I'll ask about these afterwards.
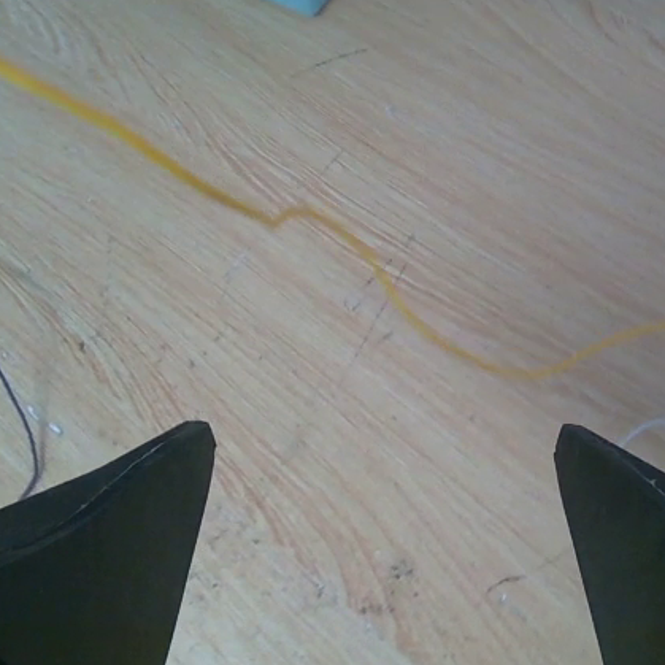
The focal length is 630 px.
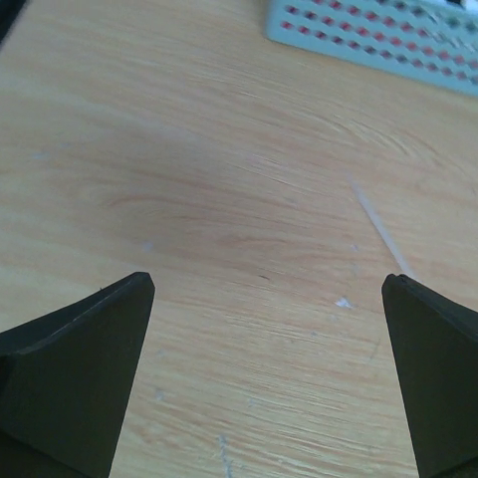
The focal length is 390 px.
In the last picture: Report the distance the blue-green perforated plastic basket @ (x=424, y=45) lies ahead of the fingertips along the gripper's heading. 9.5 in
